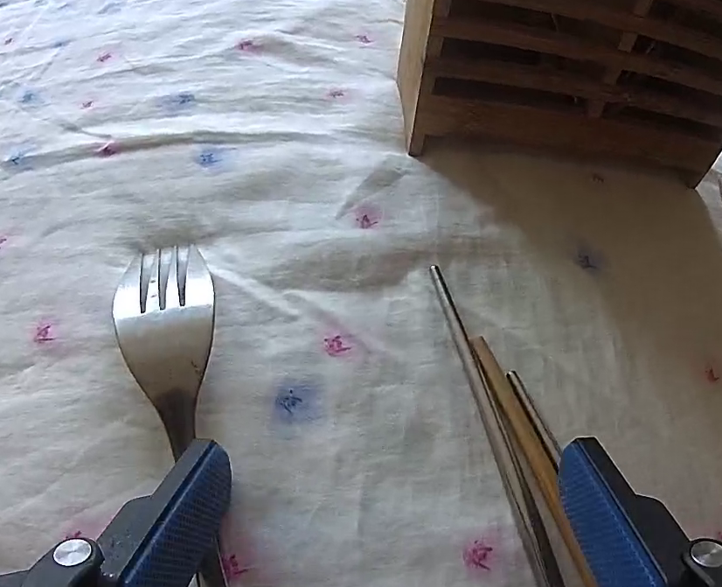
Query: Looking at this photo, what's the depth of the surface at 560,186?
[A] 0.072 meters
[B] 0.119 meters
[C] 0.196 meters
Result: [C]
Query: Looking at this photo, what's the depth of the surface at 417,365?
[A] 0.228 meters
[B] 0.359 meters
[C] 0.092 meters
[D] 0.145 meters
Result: [D]
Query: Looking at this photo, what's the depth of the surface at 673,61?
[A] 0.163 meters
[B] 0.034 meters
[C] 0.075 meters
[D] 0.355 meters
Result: [A]
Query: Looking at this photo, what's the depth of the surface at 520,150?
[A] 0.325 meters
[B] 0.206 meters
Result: [B]
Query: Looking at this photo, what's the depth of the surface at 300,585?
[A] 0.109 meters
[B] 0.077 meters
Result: [A]
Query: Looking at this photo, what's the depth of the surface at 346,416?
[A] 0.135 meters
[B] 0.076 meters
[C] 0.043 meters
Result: [A]
